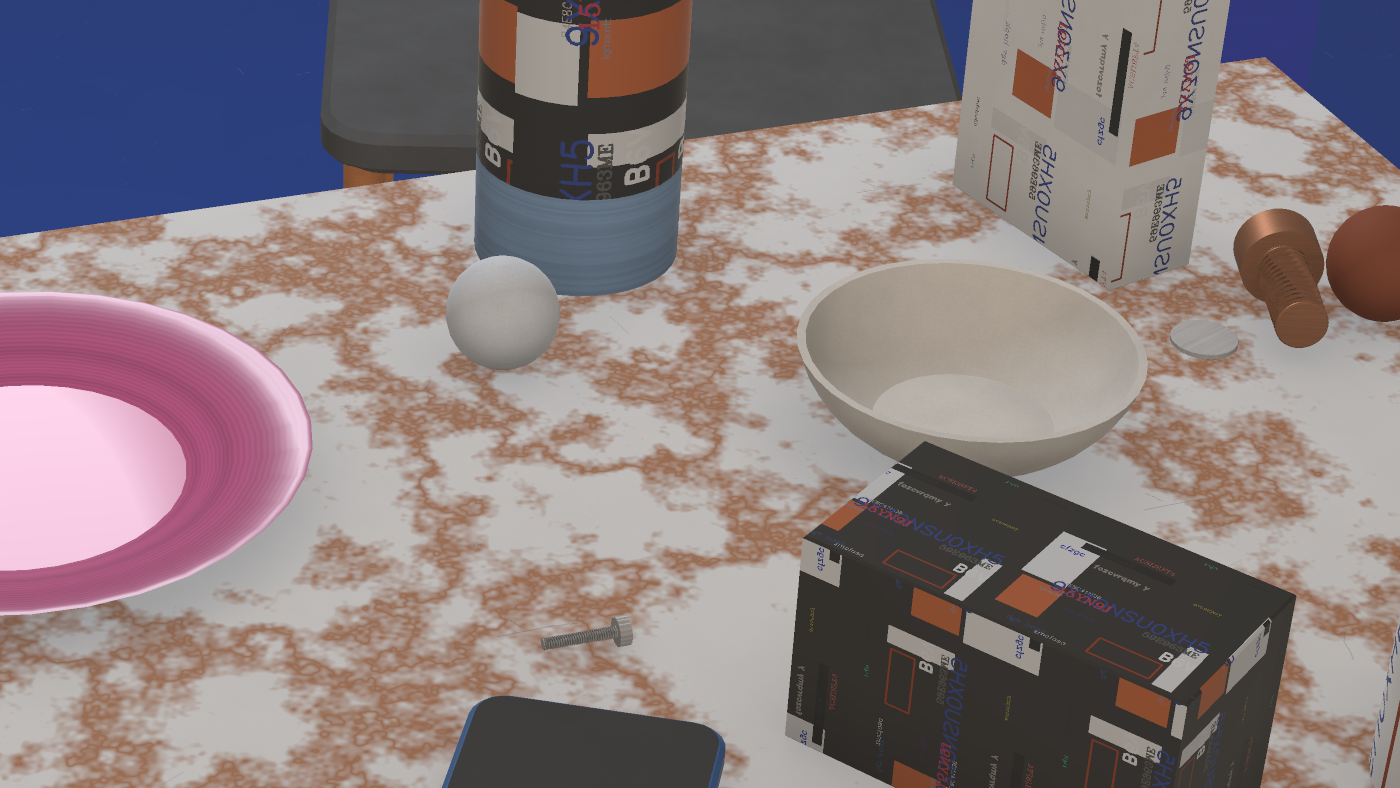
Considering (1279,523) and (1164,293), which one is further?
(1164,293)

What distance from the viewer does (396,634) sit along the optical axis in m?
1.02

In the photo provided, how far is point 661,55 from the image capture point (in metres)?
1.16

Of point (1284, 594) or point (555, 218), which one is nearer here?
point (1284, 594)

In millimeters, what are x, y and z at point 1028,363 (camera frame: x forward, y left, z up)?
(1156, -116, 11)

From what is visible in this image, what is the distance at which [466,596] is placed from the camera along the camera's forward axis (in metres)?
1.03

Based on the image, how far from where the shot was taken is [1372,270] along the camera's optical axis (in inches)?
46.79

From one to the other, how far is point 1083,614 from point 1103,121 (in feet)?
1.06

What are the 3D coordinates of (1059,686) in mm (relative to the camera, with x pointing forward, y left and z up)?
(911, -100, -81)

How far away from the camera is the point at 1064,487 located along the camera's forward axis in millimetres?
1108

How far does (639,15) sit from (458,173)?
0.15m

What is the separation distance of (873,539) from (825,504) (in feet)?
0.48

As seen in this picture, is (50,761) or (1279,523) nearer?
(50,761)

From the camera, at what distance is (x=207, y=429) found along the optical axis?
1093 millimetres

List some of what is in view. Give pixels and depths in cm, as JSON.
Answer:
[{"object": "coin", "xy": [1204, 339], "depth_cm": 119.2}, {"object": "ball", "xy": [502, 312], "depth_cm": 112.5}]

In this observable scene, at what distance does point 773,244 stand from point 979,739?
13.46 inches

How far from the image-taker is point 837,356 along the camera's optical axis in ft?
3.73

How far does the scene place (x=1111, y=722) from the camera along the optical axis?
90.5 centimetres
